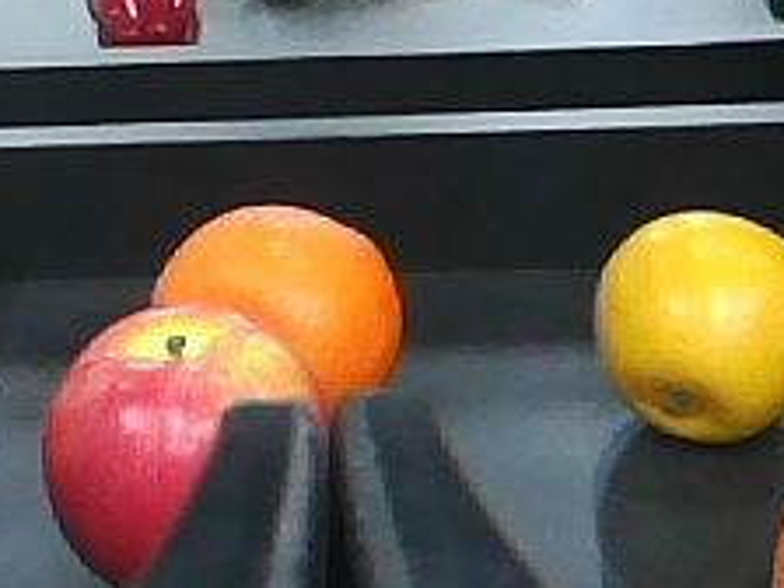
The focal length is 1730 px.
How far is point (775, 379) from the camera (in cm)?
62.4
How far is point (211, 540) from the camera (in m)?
0.095
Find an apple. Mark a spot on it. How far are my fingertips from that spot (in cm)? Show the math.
Where the fingertips would meet: at (313, 522), depth ≈ 12.0 cm
Apple: at (134, 411), depth ≈ 55.8 cm
Ahead = object depth − fingertip depth = 55.8 − 12.0 = 43.8 cm
Right of the fingertips ≈ -5.7 cm
Down from the fingertips ≈ 7.3 cm
Distance = √(ahead² + right² + down²) = √(43.8² + (-5.7)² + 7.3²) = 44.8 cm
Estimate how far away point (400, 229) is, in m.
0.807
